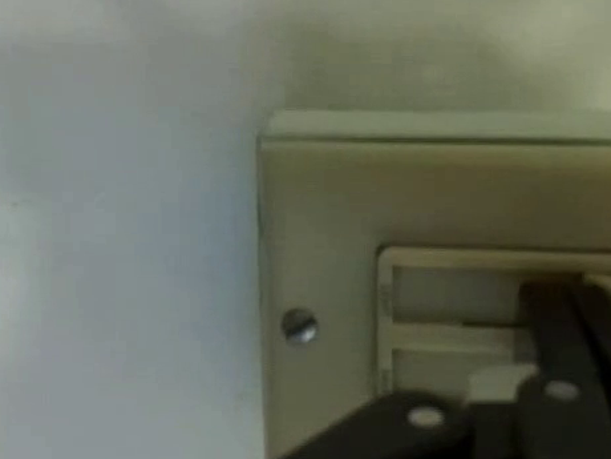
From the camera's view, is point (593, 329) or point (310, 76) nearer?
point (593, 329)

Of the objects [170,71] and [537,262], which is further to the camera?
[170,71]

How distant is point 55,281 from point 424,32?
0.343 feet

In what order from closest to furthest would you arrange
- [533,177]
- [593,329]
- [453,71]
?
[593,329], [533,177], [453,71]

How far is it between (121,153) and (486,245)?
94 millimetres

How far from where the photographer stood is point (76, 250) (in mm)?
235

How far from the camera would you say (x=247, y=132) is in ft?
0.724

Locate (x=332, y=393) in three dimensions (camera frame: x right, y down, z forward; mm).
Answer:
(5, 31, 186)

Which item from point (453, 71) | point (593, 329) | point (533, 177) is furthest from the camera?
point (453, 71)

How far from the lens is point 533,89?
0.681ft

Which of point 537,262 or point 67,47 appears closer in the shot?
point 537,262

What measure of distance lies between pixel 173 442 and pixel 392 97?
100 millimetres

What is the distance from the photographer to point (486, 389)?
0.160 metres

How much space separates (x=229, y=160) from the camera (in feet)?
0.731

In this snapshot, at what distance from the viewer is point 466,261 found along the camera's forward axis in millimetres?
174

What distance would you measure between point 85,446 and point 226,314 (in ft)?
0.167

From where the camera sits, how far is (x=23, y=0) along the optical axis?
0.731 feet

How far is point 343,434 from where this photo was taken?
0.381 feet

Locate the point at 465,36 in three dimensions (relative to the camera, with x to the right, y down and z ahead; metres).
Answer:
(0.035, -0.042, 0.208)

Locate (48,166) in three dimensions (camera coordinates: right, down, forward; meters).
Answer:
(-0.059, -0.014, 0.231)

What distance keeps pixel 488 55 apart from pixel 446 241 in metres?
0.053

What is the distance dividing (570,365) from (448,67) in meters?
0.095

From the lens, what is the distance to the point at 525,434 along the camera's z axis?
0.116 meters
